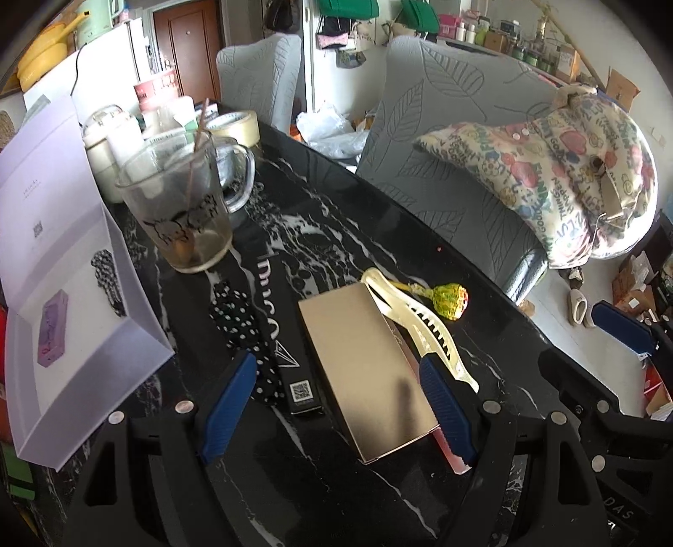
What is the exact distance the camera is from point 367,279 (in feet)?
0.554

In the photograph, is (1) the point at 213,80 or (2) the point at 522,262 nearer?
(2) the point at 522,262

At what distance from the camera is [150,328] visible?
0.507 ft

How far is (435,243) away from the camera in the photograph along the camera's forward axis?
23.8 cm

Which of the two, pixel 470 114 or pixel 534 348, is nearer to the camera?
pixel 534 348

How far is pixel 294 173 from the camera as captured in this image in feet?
1.018

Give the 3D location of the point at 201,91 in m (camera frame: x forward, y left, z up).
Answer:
(2.435, 1.834, 2.657)

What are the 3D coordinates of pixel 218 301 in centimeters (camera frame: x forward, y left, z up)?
(17.4, 8.5, -1.2)

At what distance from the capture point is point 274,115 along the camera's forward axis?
452 mm

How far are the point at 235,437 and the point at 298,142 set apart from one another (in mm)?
405

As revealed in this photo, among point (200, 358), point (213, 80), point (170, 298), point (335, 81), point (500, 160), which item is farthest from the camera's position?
point (213, 80)

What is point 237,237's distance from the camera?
0.798ft

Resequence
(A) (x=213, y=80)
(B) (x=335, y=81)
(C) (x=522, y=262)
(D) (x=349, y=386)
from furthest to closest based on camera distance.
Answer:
(A) (x=213, y=80), (B) (x=335, y=81), (C) (x=522, y=262), (D) (x=349, y=386)

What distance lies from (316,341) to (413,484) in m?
0.113

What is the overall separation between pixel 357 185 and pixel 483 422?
0.283m

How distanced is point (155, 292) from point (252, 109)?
56.0 cm

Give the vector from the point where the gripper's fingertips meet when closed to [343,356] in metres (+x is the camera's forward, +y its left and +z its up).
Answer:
(0.005, -0.005, -0.004)

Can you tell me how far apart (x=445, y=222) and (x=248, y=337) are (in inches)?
13.79

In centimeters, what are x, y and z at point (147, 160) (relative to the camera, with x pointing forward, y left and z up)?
(15.8, 16.1, 10.7)

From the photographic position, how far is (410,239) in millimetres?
240

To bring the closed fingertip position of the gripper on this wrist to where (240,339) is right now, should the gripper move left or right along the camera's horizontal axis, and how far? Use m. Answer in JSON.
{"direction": "left", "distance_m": 0.060}

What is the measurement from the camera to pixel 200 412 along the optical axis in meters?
0.067

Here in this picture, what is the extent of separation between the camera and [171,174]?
0.132 meters

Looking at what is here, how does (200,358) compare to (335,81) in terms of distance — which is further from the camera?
(335,81)

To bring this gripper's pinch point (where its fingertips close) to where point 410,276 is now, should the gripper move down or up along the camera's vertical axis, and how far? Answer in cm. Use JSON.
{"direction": "up", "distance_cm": 4.2}

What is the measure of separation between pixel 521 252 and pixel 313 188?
300 millimetres

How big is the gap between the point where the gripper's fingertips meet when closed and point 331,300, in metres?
0.036
